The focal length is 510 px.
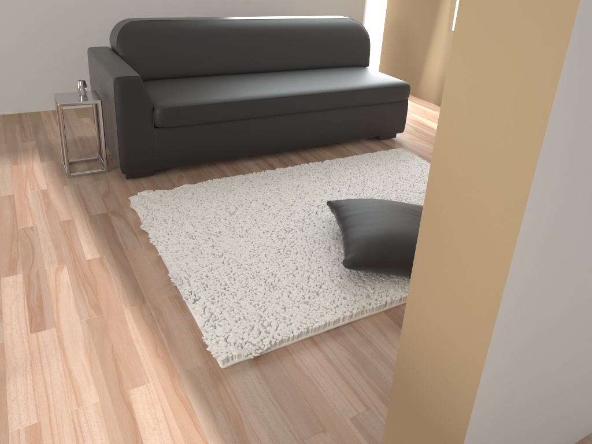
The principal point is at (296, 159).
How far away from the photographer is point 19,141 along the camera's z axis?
11.7ft

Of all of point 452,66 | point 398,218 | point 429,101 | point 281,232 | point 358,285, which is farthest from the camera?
point 429,101

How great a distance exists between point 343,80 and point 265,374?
247 cm

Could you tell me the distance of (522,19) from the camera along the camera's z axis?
904 mm

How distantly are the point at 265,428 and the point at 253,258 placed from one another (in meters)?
0.88

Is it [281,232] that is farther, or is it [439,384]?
[281,232]

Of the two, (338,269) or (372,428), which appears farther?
(338,269)

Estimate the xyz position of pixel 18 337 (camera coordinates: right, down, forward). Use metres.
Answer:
(-1.01, 0.65, 1.86)

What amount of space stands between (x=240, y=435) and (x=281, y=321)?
491mm

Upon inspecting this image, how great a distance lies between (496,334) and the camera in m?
1.08

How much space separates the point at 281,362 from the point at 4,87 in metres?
3.39

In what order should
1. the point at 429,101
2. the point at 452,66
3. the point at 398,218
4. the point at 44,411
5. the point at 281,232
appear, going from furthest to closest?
1. the point at 429,101
2. the point at 281,232
3. the point at 398,218
4. the point at 44,411
5. the point at 452,66

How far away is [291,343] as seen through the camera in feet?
6.26

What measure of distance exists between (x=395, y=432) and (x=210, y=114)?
2.17 m

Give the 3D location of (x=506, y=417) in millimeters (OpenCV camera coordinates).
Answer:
(521, 639, 1259)

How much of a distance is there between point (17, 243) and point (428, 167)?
2491 millimetres

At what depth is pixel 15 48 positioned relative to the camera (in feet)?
13.0

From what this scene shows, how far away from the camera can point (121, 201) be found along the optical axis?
2.86 meters

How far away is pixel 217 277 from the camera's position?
221 cm

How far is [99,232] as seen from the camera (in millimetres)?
2547

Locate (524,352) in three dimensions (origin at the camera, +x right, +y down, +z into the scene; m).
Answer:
(0.53, 0.45, 1.17)

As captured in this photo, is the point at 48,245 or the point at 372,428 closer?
the point at 372,428

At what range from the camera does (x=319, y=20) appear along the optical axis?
13.8 ft
